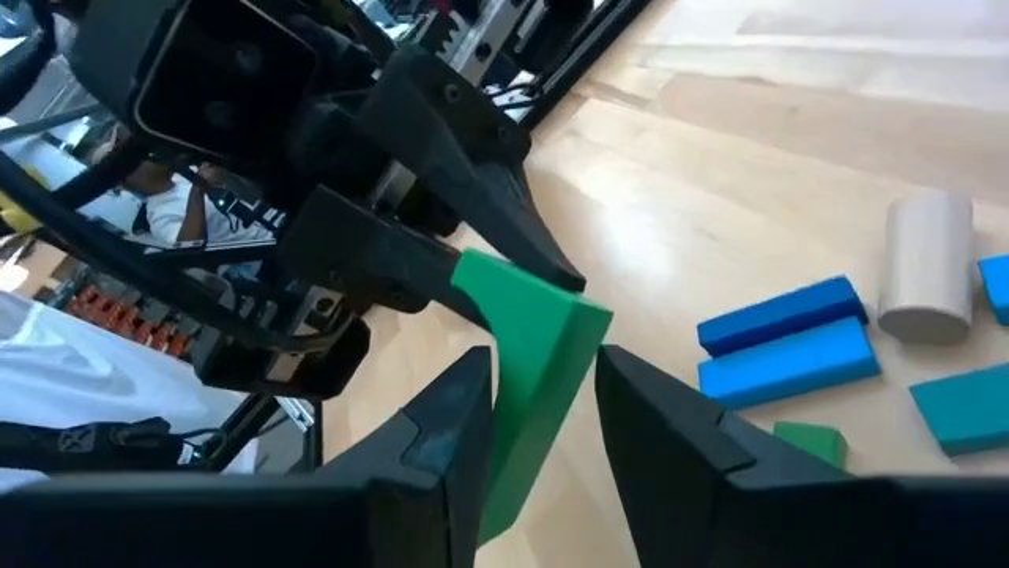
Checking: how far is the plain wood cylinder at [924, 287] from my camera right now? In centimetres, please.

20.2 centimetres

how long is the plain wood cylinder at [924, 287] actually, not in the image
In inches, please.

2.7 inches

